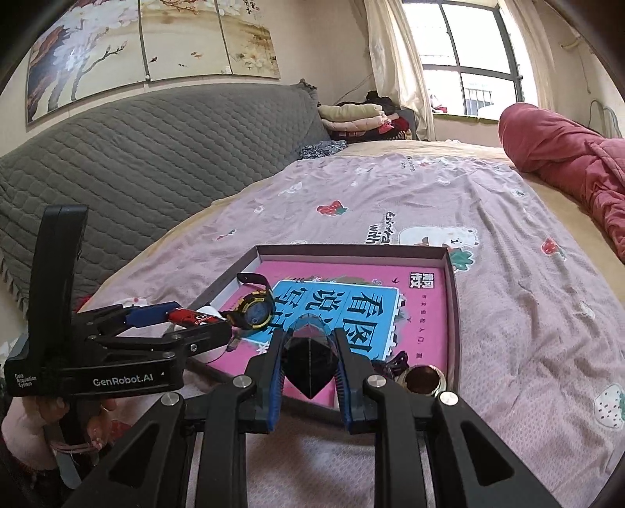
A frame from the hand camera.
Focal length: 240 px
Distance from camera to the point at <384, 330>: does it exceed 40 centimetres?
no

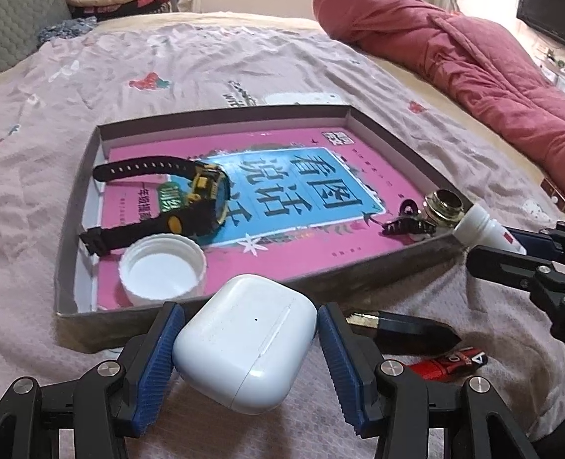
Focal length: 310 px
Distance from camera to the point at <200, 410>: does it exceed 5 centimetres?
yes

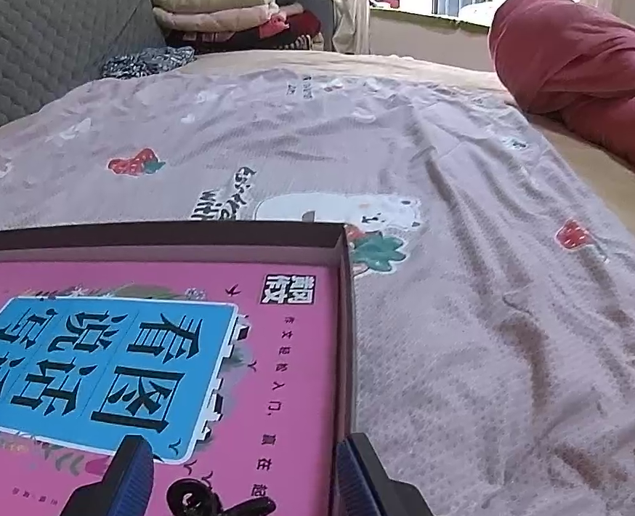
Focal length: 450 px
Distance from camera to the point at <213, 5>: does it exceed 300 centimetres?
no

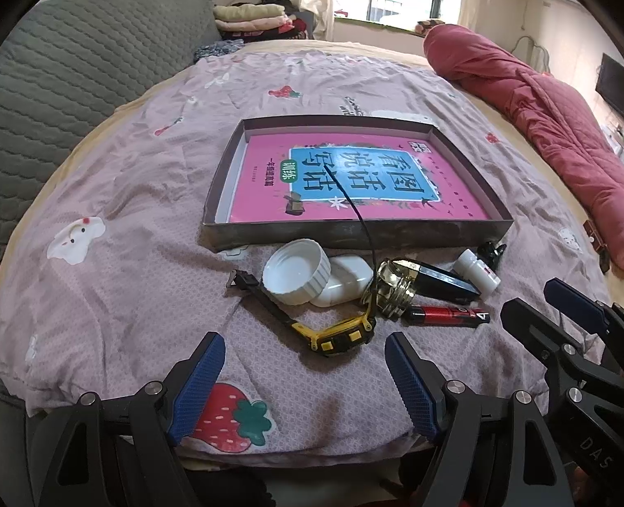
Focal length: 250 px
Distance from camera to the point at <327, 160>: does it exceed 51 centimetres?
no

